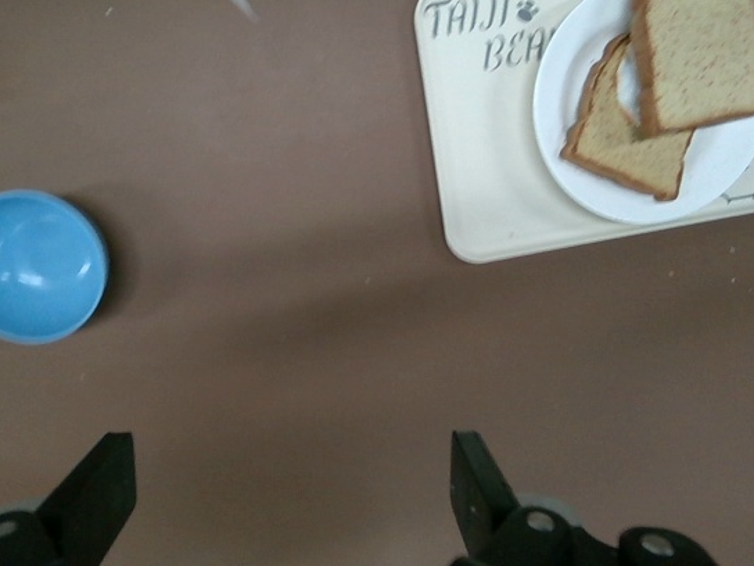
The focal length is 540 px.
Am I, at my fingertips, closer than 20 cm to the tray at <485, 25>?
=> No
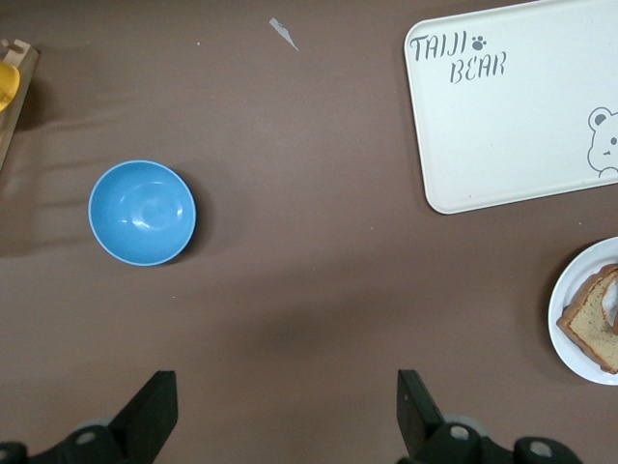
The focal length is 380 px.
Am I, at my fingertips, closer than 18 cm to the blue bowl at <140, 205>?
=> No
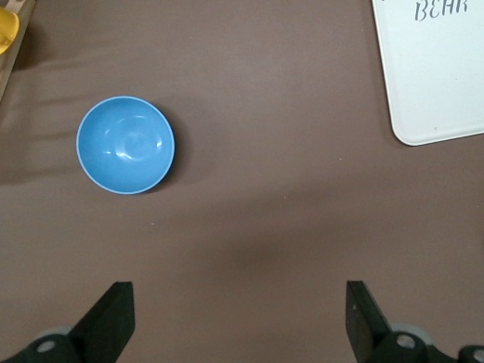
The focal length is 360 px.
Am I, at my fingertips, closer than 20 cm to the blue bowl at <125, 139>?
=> No
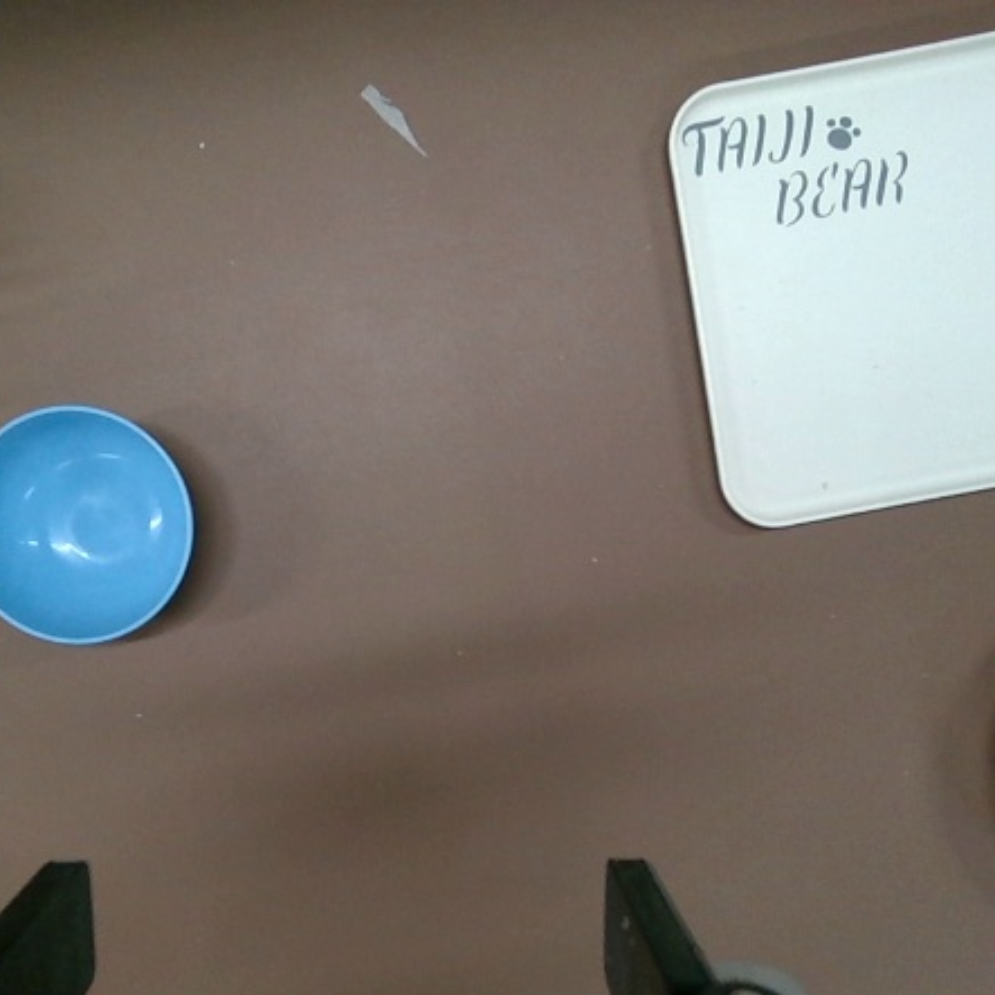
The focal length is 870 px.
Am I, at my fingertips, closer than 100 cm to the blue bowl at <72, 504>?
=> Yes
